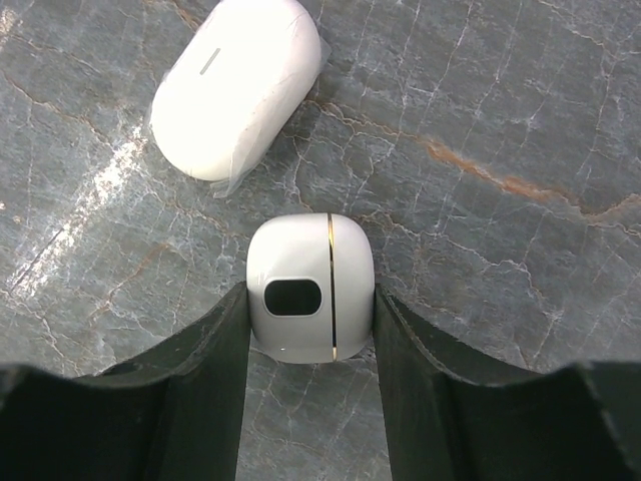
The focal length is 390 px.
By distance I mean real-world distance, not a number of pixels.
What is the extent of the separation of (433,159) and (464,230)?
0.101ft

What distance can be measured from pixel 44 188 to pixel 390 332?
0.447ft

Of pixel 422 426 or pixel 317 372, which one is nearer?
pixel 422 426

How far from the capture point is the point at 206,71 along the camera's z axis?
12.3 cm

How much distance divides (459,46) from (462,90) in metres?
0.016

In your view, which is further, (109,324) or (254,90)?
(109,324)

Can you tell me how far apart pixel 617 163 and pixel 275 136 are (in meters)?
0.135

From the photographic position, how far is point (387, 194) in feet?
0.497

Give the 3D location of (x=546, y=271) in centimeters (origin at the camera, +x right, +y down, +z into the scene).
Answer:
(9.2, 1.2, 15.8)

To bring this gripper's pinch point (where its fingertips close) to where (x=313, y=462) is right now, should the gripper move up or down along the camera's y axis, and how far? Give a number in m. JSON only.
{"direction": "down", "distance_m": 0.072}

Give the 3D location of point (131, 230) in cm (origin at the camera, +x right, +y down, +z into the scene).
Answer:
(-7.2, -0.4, 14.9)

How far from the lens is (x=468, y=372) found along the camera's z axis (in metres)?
0.071

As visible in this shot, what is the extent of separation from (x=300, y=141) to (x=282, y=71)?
0.030 m

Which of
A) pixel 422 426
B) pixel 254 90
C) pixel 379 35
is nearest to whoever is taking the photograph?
pixel 422 426

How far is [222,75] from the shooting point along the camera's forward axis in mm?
122

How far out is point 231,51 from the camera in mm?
121

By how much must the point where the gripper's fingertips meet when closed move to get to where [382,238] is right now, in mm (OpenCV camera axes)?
(27, -22, 4)

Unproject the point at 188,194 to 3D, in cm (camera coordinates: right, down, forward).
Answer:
(-4.9, -1.8, 14.8)

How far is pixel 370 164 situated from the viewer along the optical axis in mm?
150

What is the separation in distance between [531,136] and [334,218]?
3.37 inches

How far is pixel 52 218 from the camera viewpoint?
0.147m

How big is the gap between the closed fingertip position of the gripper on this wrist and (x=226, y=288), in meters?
0.034

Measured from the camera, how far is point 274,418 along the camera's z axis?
0.526 ft

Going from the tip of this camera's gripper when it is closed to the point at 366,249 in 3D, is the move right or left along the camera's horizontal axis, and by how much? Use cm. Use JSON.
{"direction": "right", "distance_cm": 1.8}

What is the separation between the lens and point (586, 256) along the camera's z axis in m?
0.158

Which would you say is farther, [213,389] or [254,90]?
[254,90]

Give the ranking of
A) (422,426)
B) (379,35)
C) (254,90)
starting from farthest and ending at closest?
(379,35), (254,90), (422,426)
